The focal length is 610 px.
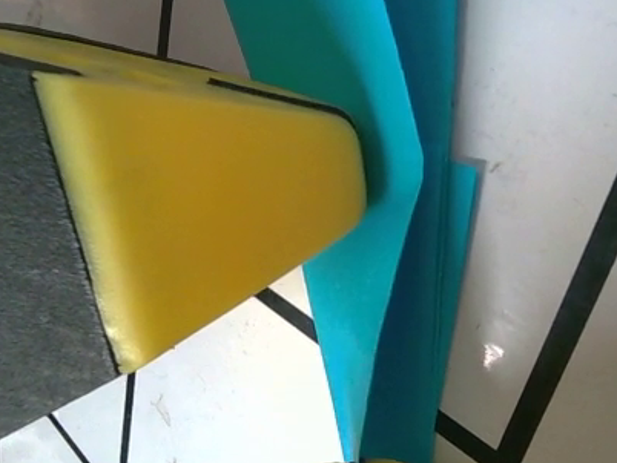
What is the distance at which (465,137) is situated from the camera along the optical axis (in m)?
0.084

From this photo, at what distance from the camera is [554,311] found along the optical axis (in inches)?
3.07

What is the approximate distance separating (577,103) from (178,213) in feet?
0.163

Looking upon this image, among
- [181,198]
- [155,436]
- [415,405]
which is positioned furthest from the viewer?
[155,436]

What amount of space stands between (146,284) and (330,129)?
3.1 cm

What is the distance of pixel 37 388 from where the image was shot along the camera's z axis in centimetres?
7.6

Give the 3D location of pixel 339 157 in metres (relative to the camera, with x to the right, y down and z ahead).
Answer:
(0.004, -0.010, 0.083)

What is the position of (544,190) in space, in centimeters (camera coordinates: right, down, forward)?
(3.1, -0.5, 7.7)

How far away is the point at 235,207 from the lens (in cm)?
7.5

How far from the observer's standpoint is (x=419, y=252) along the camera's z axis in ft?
0.286

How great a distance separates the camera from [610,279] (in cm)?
7.2

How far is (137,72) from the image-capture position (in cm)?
7.9

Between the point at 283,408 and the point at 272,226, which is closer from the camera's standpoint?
the point at 272,226

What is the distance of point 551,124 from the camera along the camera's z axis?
0.248 feet

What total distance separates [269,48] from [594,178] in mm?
56

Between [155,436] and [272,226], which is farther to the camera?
[155,436]

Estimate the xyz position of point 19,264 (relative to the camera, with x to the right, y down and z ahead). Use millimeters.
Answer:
(-33, 4, 72)

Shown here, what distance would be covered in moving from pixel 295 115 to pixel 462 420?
0.171ft

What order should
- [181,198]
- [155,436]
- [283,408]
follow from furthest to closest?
[155,436] → [283,408] → [181,198]

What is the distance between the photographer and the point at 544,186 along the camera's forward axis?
77 mm

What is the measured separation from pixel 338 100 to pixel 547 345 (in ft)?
0.152

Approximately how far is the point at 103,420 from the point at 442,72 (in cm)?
15.3
